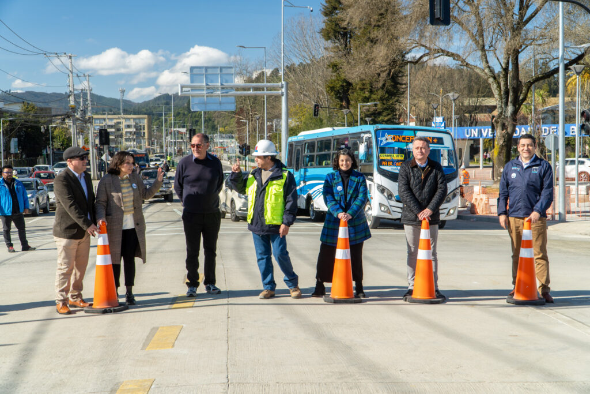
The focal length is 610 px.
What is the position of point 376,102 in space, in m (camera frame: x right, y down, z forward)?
(7.04, -8.16, 52.53)

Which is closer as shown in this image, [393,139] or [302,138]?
[393,139]

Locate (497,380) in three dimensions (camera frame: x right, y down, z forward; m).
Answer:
(1.48, 1.34, 4.45)

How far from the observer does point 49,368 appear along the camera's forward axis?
484cm

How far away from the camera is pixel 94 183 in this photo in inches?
2313

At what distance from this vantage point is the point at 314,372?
15.1 feet

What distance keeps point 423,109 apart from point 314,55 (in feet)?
62.4

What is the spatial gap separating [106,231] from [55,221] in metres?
0.55

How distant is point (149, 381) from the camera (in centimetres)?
445

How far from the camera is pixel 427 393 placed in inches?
164

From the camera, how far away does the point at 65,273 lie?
22.0ft

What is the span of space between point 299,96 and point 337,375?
5996cm

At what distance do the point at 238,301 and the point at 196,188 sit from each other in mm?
1415

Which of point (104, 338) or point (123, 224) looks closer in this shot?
point (104, 338)

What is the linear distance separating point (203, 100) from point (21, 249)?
2170 centimetres

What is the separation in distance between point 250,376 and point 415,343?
165cm

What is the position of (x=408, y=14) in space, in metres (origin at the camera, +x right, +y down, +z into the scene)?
(5.47, -8.75, 29.23)

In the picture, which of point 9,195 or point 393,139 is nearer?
point 9,195

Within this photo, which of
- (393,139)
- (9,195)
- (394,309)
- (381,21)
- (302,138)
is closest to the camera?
(394,309)

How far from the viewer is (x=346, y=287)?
23.2 feet

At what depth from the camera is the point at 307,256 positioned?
1145 centimetres

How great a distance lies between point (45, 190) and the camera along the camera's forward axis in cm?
2680

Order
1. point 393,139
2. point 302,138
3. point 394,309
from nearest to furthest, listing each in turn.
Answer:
1. point 394,309
2. point 393,139
3. point 302,138
